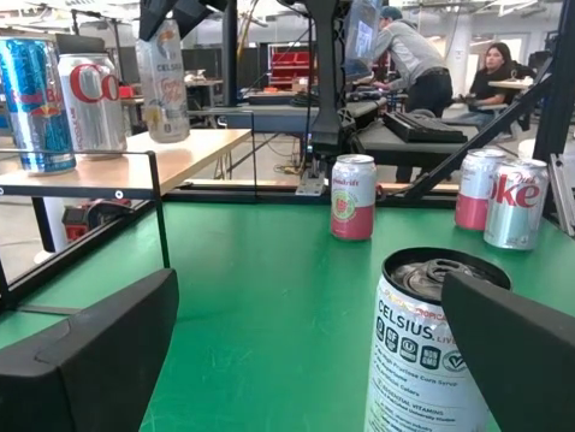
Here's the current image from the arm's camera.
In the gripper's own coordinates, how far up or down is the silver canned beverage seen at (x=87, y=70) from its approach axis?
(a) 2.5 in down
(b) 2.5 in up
(b)
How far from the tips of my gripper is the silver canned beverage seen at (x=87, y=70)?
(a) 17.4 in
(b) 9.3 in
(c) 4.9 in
(a)
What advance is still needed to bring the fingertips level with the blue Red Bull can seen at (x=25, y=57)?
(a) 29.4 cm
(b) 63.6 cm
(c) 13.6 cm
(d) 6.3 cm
(a)
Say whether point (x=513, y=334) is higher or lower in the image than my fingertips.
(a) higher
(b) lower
(b)
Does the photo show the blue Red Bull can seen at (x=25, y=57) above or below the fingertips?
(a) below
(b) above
(b)
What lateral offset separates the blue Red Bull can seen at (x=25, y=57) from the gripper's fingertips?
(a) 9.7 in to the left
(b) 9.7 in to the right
(a)
